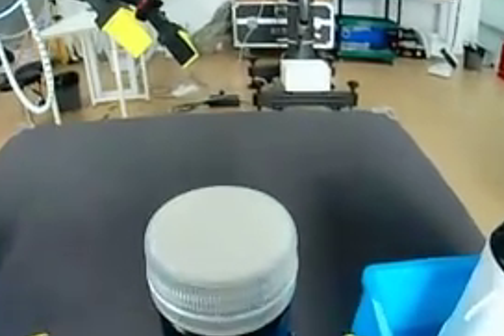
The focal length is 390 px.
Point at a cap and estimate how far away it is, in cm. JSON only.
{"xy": [221, 244], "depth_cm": 9.5}
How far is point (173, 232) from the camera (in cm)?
9.9
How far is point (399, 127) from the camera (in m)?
0.590
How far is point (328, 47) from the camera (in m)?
3.380
